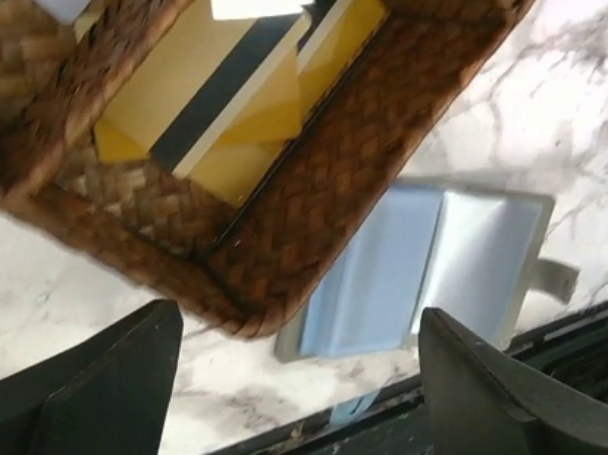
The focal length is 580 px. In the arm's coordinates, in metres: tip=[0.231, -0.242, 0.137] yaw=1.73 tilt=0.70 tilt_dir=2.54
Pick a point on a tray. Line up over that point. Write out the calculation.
Tray: pixel (329, 182)
Spot straight below the gripper: (161, 202)
Error right in the picture ≈ 0.055 m
Error up in the picture ≈ 0.012 m
Picture right, in the arm's axes = (cos(yaw), sin(yaw)) = (cos(1.73), sin(1.73)) = (-0.159, 0.987)
Picture up, in the arm's axes = (-sin(yaw), cos(yaw)) = (-0.987, -0.159)
Move = error right · picture right + error up · picture up = 0.055 · (-0.159, 0.987) + 0.012 · (-0.987, -0.159) = (-0.021, 0.052) m
New position = tip + move = (0.231, -0.242) + (-0.021, 0.052) = (0.210, -0.190) m
Distance to move = √((-0.021)² + 0.052²) = 0.056 m
Lined up before moving (within 0.02 m)? 0.056 ≥ 0.02, so no
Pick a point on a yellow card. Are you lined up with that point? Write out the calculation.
Yellow card: pixel (196, 74)
Spot straight below the gripper: (161, 202)
Error right in the picture ≈ 0.017 m
Error up in the picture ≈ 0.052 m
Picture right, in the arm's axes = (cos(yaw), sin(yaw)) = (cos(1.73), sin(1.73)) = (-0.159, 0.987)
Picture up, in the arm's axes = (-sin(yaw), cos(yaw)) = (-0.987, -0.159)
Move = error right · picture right + error up · picture up = 0.017 · (-0.159, 0.987) + 0.052 · (-0.987, -0.159) = (-0.054, 0.009) m
New position = tip + move = (0.231, -0.242) + (-0.054, 0.009) = (0.177, -0.233) m
Distance to move = √((-0.054)² + 0.009²) = 0.055 m
Lined up (within 0.02 m)? 0.055 ≥ 0.02, so no
